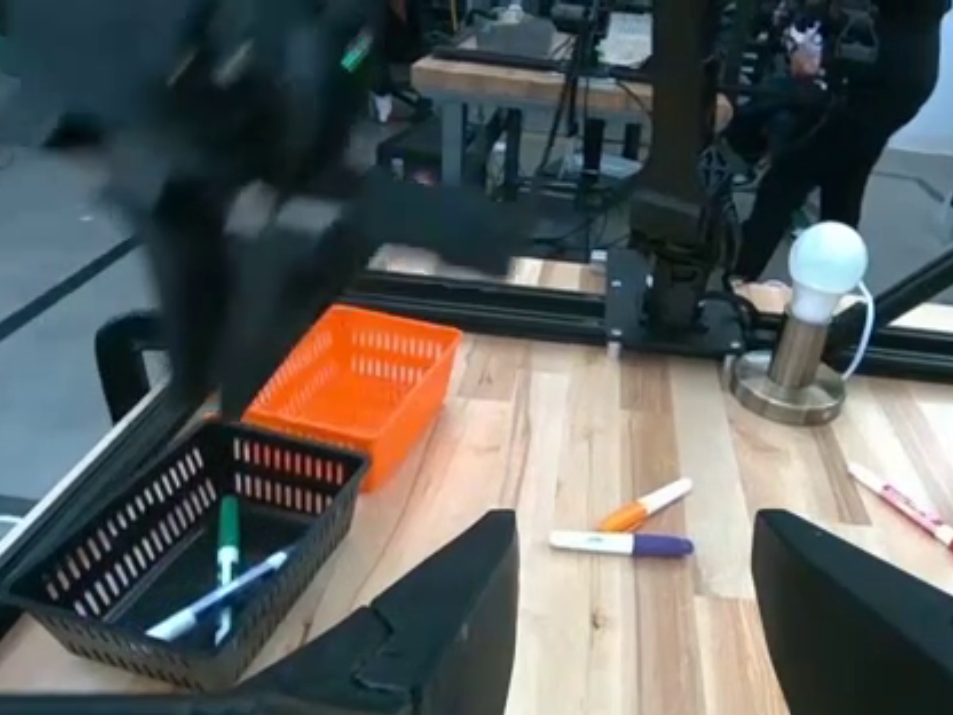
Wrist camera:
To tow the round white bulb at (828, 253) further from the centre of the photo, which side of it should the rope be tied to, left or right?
right
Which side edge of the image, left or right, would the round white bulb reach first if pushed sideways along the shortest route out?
right
